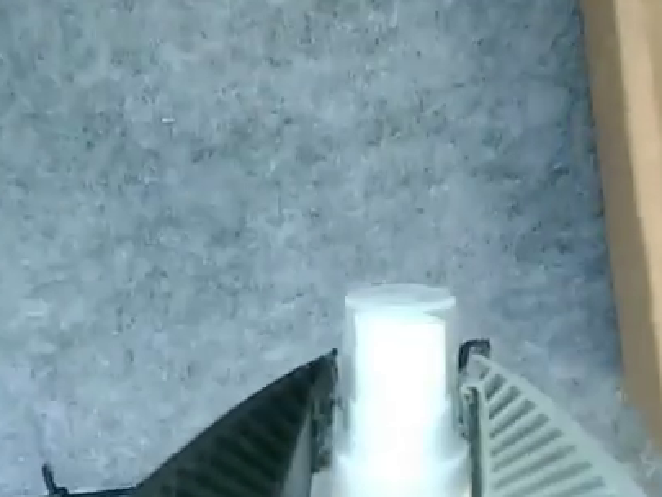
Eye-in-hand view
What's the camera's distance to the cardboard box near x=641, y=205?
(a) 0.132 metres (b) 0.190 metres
(a) 0.132 metres
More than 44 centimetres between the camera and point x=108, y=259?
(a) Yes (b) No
(b) No
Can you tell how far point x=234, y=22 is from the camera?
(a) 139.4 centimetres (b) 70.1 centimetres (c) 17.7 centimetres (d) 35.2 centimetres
(c) 17.7 centimetres
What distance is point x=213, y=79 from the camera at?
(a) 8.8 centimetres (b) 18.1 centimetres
(b) 18.1 centimetres
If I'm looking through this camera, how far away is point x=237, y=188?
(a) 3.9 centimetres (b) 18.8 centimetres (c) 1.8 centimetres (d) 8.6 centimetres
(b) 18.8 centimetres
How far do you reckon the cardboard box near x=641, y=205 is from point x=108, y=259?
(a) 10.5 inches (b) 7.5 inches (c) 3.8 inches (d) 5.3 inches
(d) 5.3 inches
